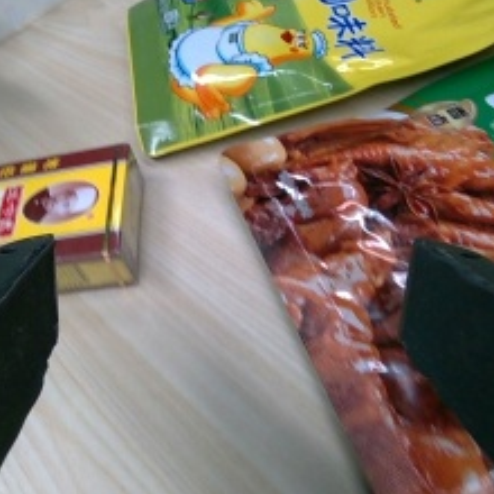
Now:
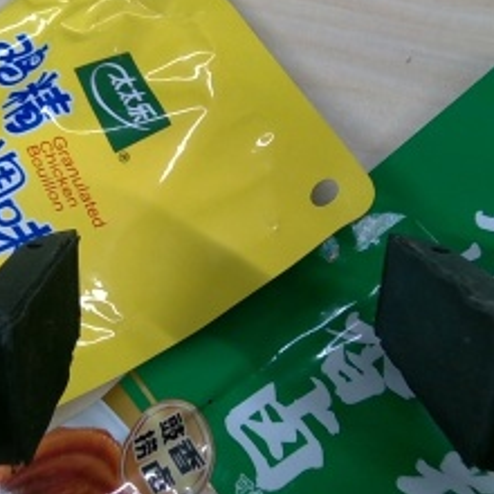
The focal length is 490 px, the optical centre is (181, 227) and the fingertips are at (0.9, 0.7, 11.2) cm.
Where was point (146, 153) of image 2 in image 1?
[432, 1]
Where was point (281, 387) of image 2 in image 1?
out of view
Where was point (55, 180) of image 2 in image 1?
[374, 2]
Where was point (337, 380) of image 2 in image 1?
out of view
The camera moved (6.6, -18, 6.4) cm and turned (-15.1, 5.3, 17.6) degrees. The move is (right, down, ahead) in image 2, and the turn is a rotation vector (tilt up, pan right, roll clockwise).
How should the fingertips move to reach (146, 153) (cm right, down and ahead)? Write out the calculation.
Match in image 1: (432, 1)
Lens distortion: small
Without the rotation = (432, 1) rotated by (15.1, -5.3, -17.6) degrees = (308, -242)
Disparity in y = -242 - 153 = -395 px
Pixels from centre = -242 - 227 = -469 px
Depth = (focal length * move down - pixels from centre * move ahead) / disparity = (490 * (-18) - (-469) * 6.4) / (-395) = (-8820 - (-3001.6)) / (-395) = -5818.4 / (-395) = 14.7 cm
Right of the camera = (x - centre x) * depth / focal length = (146 - 181) * 14.7 / 490 = -1.1 cm
Down from the camera = (y - centre y) * depth / focal length = (153 - 227) * 14.7 / 490 = -2.2 cm
From the fingertips = (right, down, depth) - fingertips = (-1.1, -2.2, 14.7) - (0.9, 0.7, 11.2) = (-2.0, -2.9, 3.5) cm
Between the fingers? no
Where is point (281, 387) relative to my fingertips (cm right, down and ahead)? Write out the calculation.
Match in image 1: out of view, so can't triangulate
Depth by eye ~ 11.7 cm
Right of the camera = (x - centre x) * depth / focal length = (281 - 181) * 11.7 / 490 = 2.4 cm
Down from the camera = (y - centre y) * depth / focal length = (387 - 227) * 11.7 / 490 = 3.8 cm
From the fingertips = (right, down, depth) - fingertips = (2.4, 3.8, 11.7) - (0.9, 0.7, 11.2) = (1.5, 3.1, 0.5) cm
Between the fingers? no
